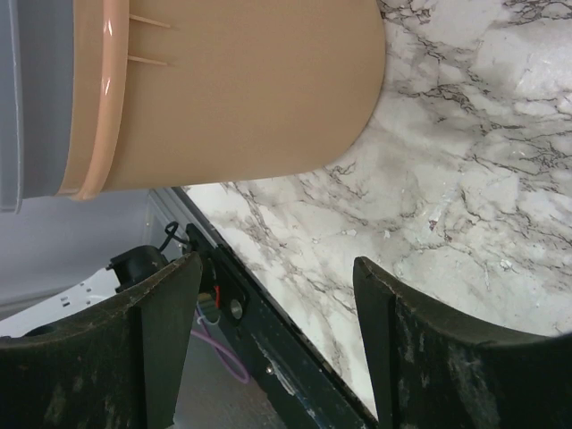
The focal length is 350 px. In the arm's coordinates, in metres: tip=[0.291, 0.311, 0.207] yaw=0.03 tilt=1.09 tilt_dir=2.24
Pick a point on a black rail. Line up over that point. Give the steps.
Black rail: at (251, 323)
Going straight down, the gripper lands at: (465, 226)
Gap right in the picture: about -0.299 m
Gap up in the picture: about -0.163 m
Picture right, in the arm's axes = (cos(yaw), sin(yaw)) = (cos(0.03), sin(0.03)) = (1.000, 0.030)
Picture up, in the arm's axes = (-sin(yaw), cos(yaw)) = (-0.030, 1.000)
Move = gap right * picture right + gap up * picture up = -0.299 * (1.000, 0.030) + (-0.163) * (-0.030, 1.000) = (-0.294, -0.172) m
Goal = tip + move = (0.291, 0.311) + (-0.294, -0.172) = (-0.003, 0.139) m
Length of the move = sqrt((-0.294)^2 + (-0.172)^2) = 0.341 m
Lined up before moving (within 0.02 m)? 0.341 >= 0.02, so no
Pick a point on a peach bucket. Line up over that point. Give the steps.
Peach bucket: at (241, 88)
Going straight down, the gripper lands at: (465, 226)
Gap right in the picture: about -0.070 m
Gap up in the picture: about 0.093 m
Picture right, in the arm's axes = (cos(yaw), sin(yaw)) = (cos(0.03), sin(0.03)) = (1.000, 0.030)
Picture up, in the arm's axes = (-sin(yaw), cos(yaw)) = (-0.030, 1.000)
Move = gap right * picture right + gap up * picture up = -0.070 * (1.000, 0.030) + 0.093 * (-0.030, 1.000) = (-0.073, 0.091) m
Goal = tip + move = (0.291, 0.311) + (-0.073, 0.091) = (0.218, 0.402) m
Length of the move = sqrt((-0.073)^2 + 0.091^2) = 0.117 m
Lined up before moving (within 0.02 m)? 0.117 >= 0.02, so no
